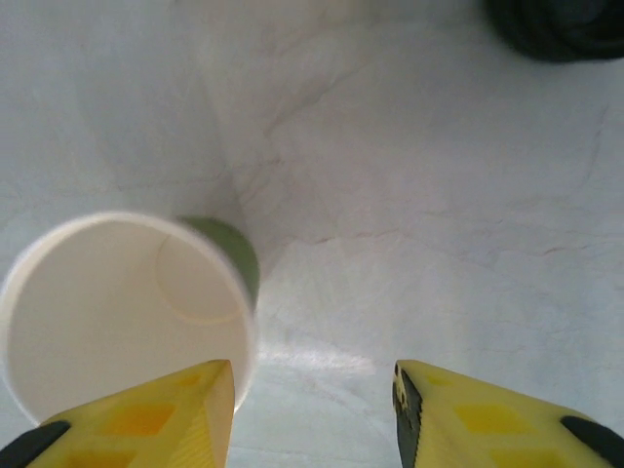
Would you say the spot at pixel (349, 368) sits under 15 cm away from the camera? No.
